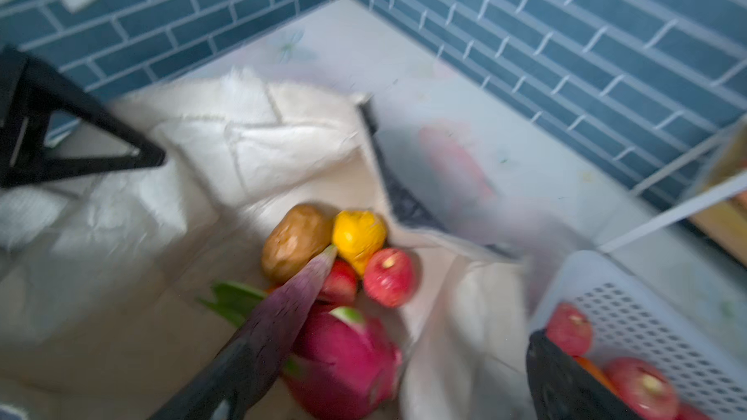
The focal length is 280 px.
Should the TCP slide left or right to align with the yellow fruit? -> I'm going with left.
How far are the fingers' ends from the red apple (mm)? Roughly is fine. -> The fingertips are 214 mm from the red apple.
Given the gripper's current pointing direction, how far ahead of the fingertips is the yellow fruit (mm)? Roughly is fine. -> About 207 mm, forward only.
